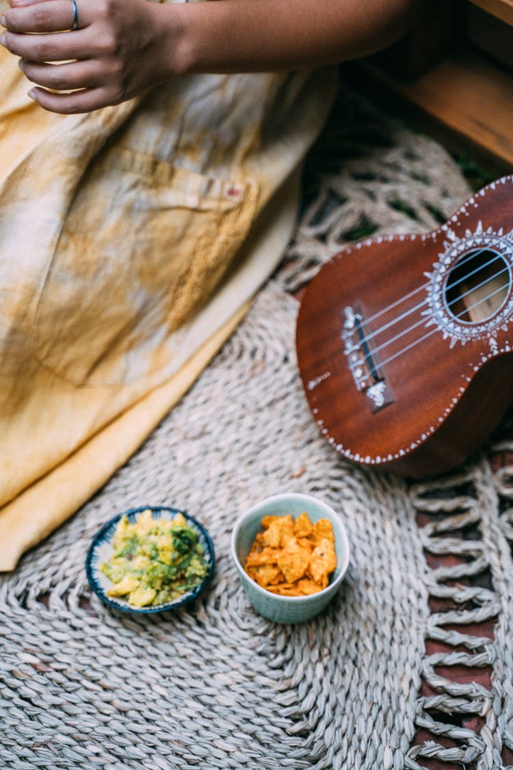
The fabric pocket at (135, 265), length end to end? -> My estimate is 20.1 cm.
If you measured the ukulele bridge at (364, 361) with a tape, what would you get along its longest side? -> It's 8.5 cm long.
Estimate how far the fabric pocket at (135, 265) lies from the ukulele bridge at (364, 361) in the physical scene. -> Somewhere around 20.4 cm.
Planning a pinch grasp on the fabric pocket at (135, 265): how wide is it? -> Roughly 13.2 cm.
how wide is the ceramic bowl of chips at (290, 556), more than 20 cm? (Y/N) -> N
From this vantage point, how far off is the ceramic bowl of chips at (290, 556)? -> Approximately 84.2 cm.
